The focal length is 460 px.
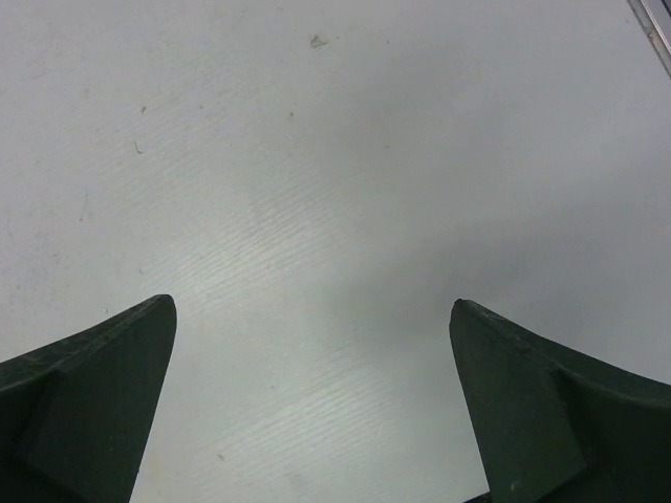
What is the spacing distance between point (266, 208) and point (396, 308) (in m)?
0.11

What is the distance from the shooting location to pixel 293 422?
30.3 centimetres

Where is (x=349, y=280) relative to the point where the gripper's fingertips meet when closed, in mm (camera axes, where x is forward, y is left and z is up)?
(153, -17, -1)

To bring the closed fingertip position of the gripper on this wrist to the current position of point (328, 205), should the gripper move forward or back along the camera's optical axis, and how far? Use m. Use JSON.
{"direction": "forward", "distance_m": 0.155}

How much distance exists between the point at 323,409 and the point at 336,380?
0.82 inches

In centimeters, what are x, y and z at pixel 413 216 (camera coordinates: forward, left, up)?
(30.0, -5.1, 2.3)

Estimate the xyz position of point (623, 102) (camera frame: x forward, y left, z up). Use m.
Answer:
(0.291, -0.182, 0.095)

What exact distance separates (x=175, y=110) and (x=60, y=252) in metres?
0.13

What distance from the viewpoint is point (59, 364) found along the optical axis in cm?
8.5

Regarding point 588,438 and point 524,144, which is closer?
point 588,438

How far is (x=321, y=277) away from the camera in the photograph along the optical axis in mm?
304

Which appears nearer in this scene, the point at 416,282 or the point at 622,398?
the point at 622,398

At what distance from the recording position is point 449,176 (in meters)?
0.30

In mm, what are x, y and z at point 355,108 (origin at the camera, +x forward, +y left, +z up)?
(304, -13, 95)

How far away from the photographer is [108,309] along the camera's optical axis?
314mm

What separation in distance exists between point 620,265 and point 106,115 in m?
0.36

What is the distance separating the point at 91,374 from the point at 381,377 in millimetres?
229

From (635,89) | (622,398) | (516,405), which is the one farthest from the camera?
(635,89)

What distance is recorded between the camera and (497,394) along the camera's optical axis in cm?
11.3

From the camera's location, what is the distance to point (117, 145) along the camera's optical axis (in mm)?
315

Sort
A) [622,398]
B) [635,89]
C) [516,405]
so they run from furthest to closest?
[635,89]
[516,405]
[622,398]

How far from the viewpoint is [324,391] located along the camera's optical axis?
0.30 metres

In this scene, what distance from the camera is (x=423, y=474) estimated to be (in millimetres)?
296

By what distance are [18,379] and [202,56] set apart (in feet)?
0.94

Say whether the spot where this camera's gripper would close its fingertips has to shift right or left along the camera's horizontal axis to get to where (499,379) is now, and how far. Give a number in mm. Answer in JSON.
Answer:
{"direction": "right", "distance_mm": 47}

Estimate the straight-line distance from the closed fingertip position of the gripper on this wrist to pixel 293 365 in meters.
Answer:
0.17

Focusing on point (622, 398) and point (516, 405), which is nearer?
point (622, 398)
